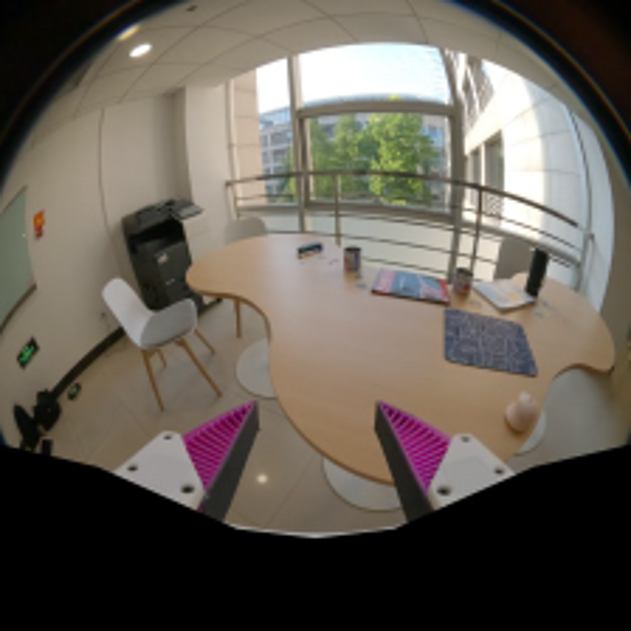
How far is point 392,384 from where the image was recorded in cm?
49.2

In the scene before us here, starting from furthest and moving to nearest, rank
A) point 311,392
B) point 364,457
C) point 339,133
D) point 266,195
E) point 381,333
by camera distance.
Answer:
point 266,195 > point 339,133 > point 381,333 > point 311,392 > point 364,457

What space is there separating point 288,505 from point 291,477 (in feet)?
0.51

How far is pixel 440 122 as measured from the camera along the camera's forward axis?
1372 millimetres

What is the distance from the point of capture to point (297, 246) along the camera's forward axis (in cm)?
130.7

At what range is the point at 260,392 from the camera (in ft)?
4.75

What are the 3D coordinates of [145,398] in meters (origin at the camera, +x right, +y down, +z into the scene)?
(-1.227, 0.603, 1.373)

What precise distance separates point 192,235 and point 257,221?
0.59 m

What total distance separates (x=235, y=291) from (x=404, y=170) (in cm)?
182.6

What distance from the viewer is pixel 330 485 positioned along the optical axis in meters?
0.94

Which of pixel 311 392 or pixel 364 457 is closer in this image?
pixel 364 457

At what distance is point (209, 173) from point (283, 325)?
247.9cm

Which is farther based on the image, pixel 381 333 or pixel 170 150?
pixel 170 150

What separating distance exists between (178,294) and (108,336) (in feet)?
3.40

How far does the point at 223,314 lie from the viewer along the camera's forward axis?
2.26 metres

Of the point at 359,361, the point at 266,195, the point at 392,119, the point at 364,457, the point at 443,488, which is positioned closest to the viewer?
the point at 443,488

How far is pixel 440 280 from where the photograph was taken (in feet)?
2.88

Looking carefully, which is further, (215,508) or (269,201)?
(269,201)

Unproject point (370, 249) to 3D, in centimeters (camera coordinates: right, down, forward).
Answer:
(53.2, -63.7, 231.0)

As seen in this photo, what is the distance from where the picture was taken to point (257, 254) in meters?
1.25

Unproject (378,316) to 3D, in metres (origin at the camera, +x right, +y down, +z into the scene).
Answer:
(0.183, 0.006, 0.702)

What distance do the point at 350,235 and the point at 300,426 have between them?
2.17 m

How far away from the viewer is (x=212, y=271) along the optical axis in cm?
110.2
